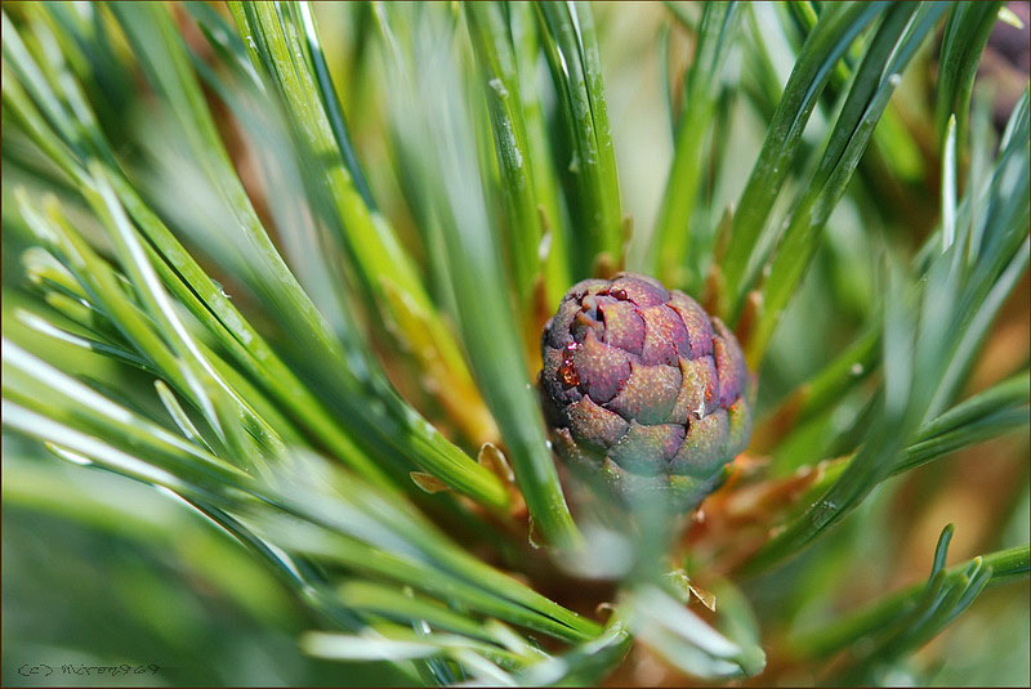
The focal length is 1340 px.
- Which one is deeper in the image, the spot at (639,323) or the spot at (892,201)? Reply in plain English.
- the spot at (892,201)
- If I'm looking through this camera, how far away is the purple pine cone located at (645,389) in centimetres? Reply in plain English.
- 9.2 centimetres, roughly.
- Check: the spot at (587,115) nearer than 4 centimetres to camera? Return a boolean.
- false
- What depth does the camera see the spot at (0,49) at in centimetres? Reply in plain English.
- It's roughly 9.5 centimetres from the lens.
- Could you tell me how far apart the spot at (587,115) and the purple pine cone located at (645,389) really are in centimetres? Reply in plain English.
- Looks like 2.0 centimetres.
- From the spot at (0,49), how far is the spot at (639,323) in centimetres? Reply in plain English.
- Close to 4.9 centimetres.
